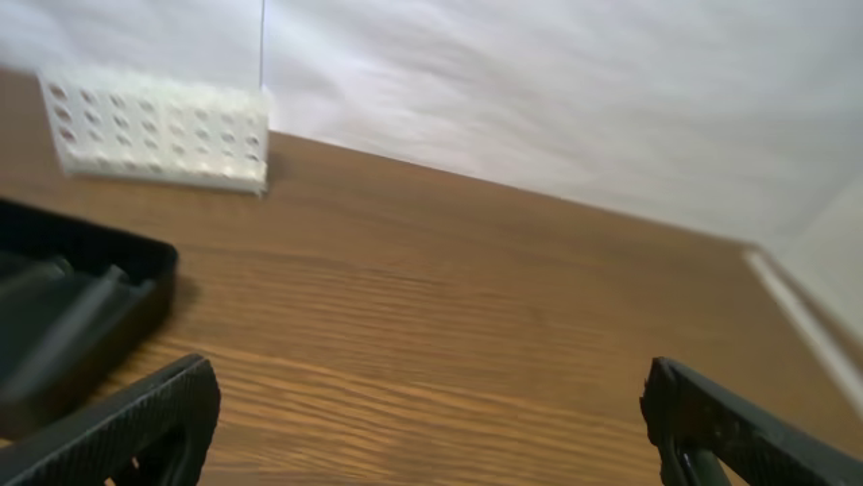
Query: Ignoring left-right and up-down, how far ahead of the fingers along the gripper's pointing direction is the black tray at column 43, row 235? Measure in cm. Just the number.
Result: 20
Query: Right or left: which way to slide the gripper toward the black tray at column 43, row 235?
Result: left
